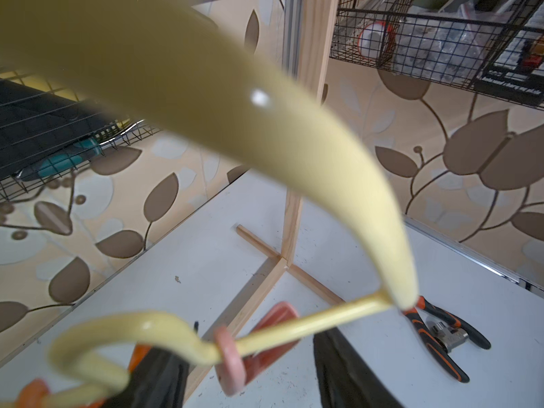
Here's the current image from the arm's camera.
<question>What lateral and vertical jog brings the TCP onto the line toward the rack at pixel 510,60? I need it in inches.</question>
<answer>Right 12.4 inches, up 4.3 inches.</answer>
<question>Is the rack at pixel 510,60 beyond where the jaws end up after a 6 inches advance along their pointing direction? (Y/N)</question>
<answer>Y.</answer>
<question>Straight-line distance, gripper fingertips to the pink clip at pixel 238,370? I need it in inches.</question>
<answer>0.8 inches.</answer>
